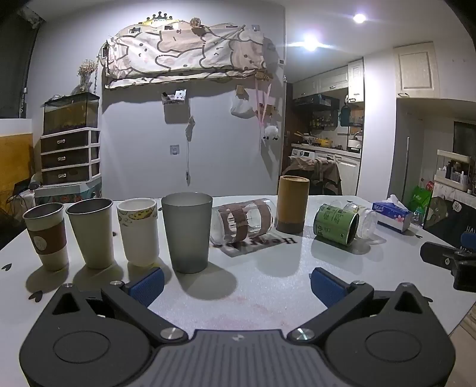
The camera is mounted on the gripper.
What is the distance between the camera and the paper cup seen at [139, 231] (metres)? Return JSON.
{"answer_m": 0.305}
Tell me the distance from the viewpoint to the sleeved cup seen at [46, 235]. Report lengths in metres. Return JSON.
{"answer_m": 0.255}
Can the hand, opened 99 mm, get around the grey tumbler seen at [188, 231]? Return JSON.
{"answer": true}
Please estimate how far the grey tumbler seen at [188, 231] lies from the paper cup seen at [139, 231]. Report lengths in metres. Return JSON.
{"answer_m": 0.076}
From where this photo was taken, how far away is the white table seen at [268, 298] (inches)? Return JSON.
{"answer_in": 11.3}
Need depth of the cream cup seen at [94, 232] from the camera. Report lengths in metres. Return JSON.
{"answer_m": 0.286}
